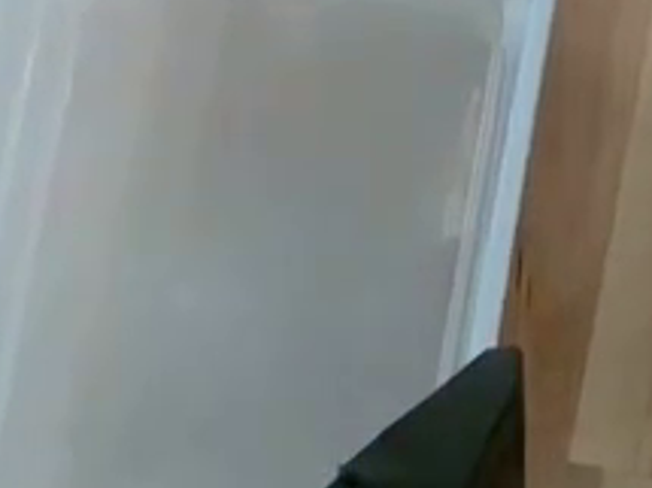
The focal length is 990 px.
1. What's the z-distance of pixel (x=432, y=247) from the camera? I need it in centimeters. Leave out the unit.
27.0
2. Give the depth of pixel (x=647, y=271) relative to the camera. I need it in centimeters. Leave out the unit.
25.8
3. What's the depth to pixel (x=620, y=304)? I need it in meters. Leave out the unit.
0.259
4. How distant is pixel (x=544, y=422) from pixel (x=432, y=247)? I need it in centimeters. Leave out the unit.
5.7
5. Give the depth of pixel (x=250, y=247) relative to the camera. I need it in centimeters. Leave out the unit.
27.9
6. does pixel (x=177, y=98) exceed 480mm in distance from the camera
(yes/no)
no
